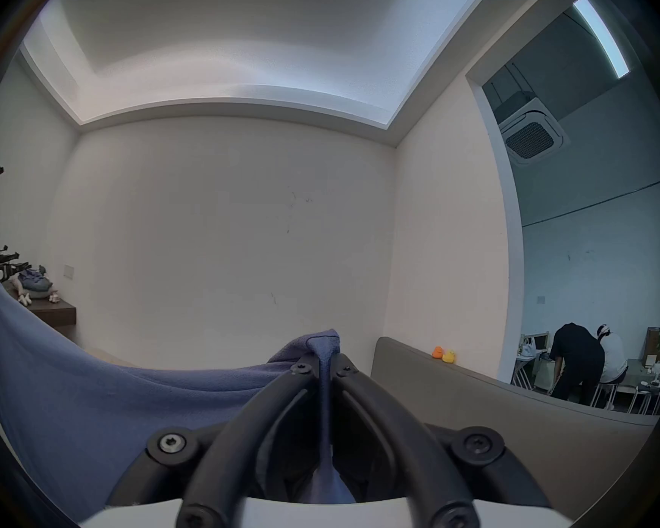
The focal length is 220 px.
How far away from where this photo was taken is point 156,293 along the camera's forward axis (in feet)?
3.30

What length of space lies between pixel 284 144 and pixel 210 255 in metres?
0.88

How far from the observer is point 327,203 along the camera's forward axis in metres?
1.30

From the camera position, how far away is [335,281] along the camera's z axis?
1.23m

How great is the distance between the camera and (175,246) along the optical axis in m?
1.07

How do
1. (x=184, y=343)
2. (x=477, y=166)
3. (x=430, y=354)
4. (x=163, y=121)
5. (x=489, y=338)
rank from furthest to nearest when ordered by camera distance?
1. (x=163, y=121)
2. (x=184, y=343)
3. (x=430, y=354)
4. (x=477, y=166)
5. (x=489, y=338)

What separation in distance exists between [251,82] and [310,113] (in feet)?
1.86

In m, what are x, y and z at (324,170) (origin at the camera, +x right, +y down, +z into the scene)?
(-0.032, -0.616, 1.329)

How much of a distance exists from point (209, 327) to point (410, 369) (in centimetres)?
105.3

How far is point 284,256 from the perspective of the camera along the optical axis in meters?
1.20

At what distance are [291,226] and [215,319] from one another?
69.5cm

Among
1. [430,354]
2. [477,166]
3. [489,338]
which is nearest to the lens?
[489,338]

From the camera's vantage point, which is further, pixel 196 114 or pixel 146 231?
pixel 196 114

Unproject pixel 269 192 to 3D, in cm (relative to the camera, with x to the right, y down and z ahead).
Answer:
(-36.8, -43.9, 123.5)

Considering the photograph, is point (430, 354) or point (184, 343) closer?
point (430, 354)

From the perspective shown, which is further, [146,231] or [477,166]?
[146,231]

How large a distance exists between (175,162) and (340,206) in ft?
3.91

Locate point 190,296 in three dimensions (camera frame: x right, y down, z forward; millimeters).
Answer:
(-800, 185, 1055)

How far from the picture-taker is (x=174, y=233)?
107.9cm

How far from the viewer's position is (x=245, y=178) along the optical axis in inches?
47.86

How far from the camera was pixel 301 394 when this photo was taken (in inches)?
2.86

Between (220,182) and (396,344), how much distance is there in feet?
4.56

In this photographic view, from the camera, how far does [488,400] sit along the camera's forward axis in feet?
1.30
